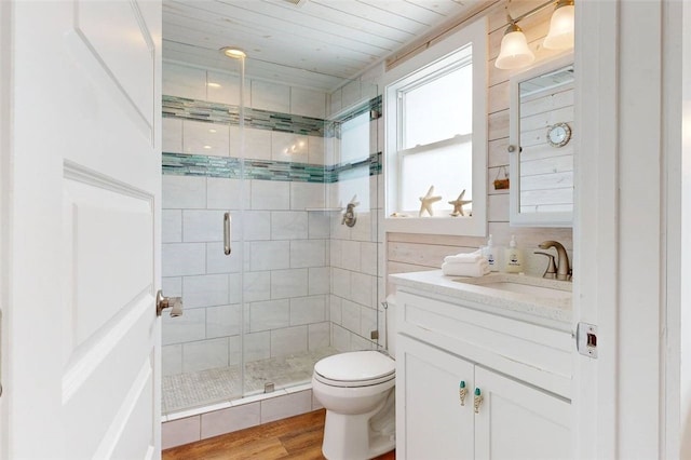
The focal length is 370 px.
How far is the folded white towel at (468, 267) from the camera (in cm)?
156.9
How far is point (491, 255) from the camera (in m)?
1.695
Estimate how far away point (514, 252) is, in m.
1.625
